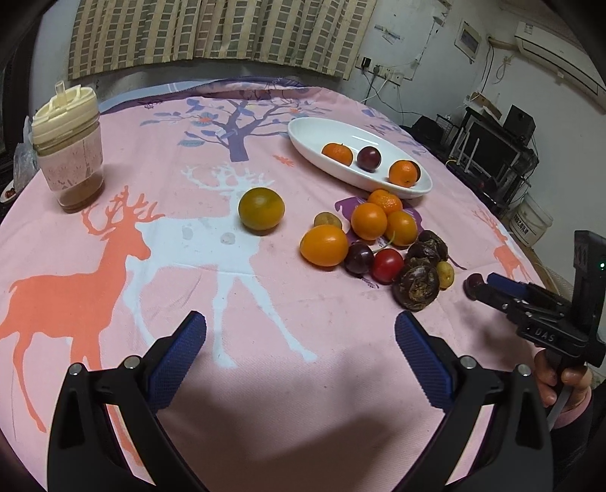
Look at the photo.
is the spot at column 333, row 393 further away than 30 centimeters from cam
Answer yes or no.
Answer: No.
Is the distance from the camera to the spot at column 451, row 197 greater than the distance to the spot at column 185, row 262? Answer yes or no.
Answer: Yes.
Could you check if the spot at column 418, row 223 is closer to the camera than 17 centimeters? Answer yes or no.
Answer: No.
depth check: the spot at column 404, row 120 beyond the spot at column 146, row 270? Answer yes or no.
Answer: Yes.
How far does the camera sit from the spot at column 345, row 210, in cm? No need to be exact. Leave out the unit.
Answer: 26
